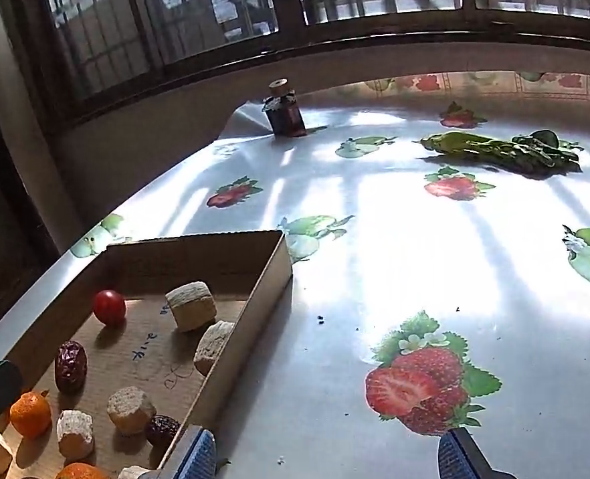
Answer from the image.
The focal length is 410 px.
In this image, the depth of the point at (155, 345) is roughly 287 millimeters.
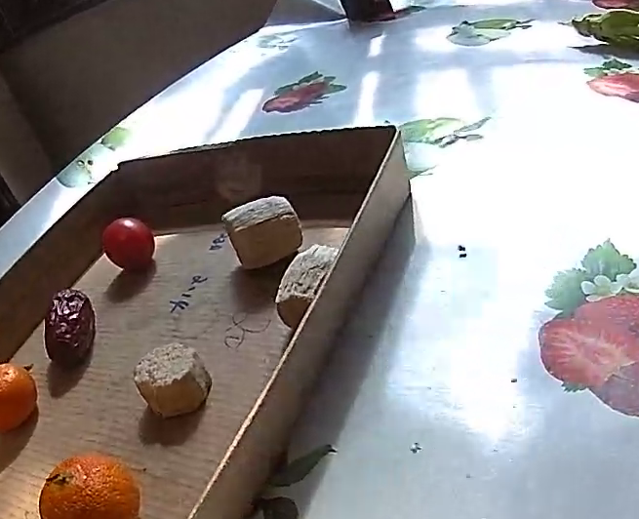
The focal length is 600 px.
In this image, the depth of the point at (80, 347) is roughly 273 millimeters.
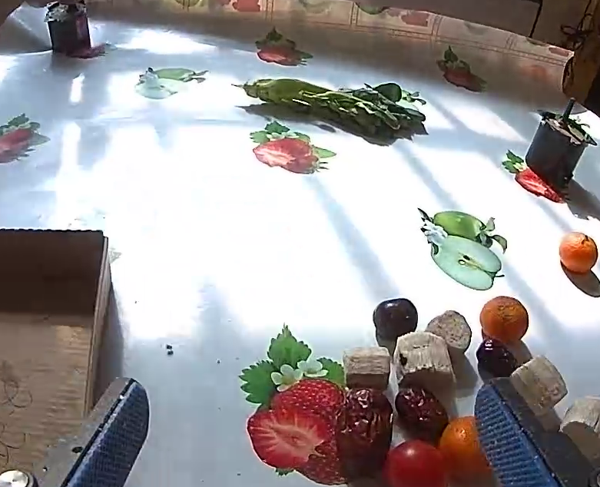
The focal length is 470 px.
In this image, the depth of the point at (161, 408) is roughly 222 millimeters.
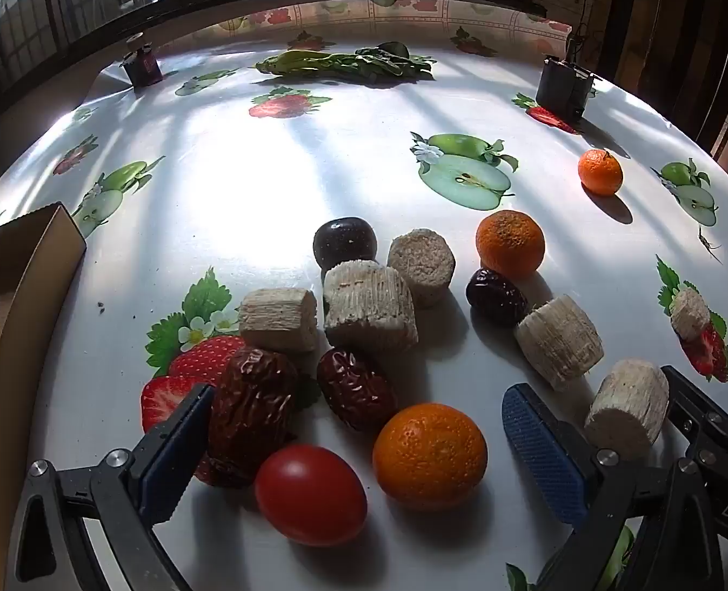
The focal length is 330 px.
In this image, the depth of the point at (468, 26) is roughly 404 millimeters.
